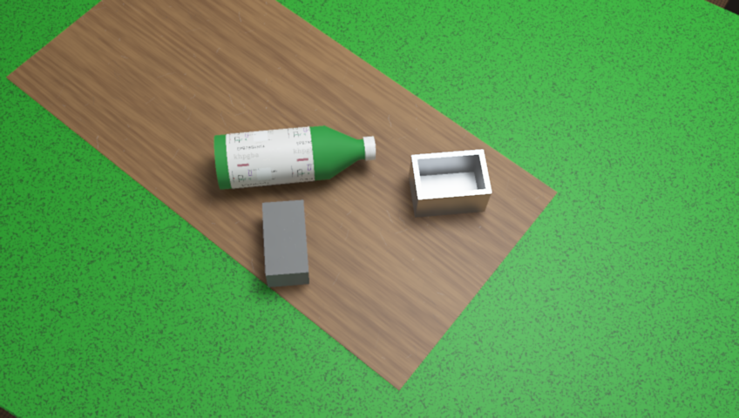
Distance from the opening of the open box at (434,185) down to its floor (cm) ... 4.7cm
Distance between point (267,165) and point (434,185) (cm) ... 21.8cm
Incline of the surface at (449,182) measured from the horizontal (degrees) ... 0 deg
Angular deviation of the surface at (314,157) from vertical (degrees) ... 52 deg
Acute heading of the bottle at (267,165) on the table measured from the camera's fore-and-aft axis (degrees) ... 78 deg
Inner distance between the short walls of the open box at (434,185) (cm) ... 8.0cm
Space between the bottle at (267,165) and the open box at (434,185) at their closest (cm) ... 4.5cm
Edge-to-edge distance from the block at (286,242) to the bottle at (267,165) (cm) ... 3.1cm
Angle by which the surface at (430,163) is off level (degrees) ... 90 deg
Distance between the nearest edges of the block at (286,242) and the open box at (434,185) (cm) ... 14.0cm
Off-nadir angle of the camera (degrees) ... 26 deg
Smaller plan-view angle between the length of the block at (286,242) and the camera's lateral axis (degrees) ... 84 deg
